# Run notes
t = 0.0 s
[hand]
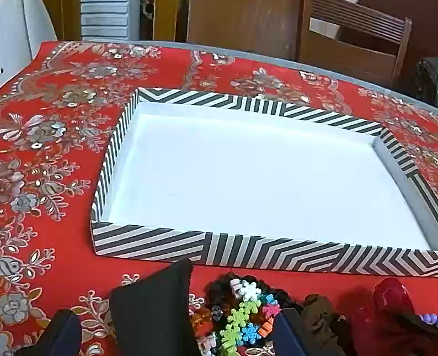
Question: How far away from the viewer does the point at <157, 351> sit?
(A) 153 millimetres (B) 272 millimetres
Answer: (A) 153 millimetres

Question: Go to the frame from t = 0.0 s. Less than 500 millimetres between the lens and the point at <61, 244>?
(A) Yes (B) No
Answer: (A) Yes

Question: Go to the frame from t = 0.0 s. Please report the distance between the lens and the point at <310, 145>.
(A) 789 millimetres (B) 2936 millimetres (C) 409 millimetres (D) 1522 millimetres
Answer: (C) 409 millimetres

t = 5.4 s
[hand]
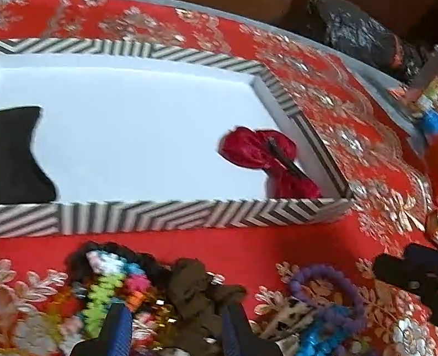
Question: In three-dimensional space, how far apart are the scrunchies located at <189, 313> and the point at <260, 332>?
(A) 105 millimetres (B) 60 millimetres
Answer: (B) 60 millimetres

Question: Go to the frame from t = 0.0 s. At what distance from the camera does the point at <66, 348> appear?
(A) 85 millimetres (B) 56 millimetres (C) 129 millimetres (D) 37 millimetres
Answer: (A) 85 millimetres

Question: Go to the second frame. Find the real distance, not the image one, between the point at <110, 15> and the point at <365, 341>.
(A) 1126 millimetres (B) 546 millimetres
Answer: (B) 546 millimetres

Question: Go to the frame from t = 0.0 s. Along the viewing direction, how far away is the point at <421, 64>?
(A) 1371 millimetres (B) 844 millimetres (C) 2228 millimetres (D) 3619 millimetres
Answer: (B) 844 millimetres

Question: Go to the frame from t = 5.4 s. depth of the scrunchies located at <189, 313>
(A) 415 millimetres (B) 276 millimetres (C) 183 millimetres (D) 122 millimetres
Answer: (C) 183 millimetres

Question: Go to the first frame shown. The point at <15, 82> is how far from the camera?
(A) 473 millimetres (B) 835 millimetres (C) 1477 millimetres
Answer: (A) 473 millimetres

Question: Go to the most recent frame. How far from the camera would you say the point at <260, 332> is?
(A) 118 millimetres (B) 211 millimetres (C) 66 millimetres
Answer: (B) 211 millimetres

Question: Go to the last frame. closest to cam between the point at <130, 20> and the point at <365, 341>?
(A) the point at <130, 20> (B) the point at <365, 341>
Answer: (B) the point at <365, 341>

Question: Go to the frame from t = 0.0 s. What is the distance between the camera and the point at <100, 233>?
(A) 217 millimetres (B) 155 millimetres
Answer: (A) 217 millimetres

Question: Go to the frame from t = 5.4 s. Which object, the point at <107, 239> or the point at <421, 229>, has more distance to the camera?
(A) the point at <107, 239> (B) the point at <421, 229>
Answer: (B) the point at <421, 229>

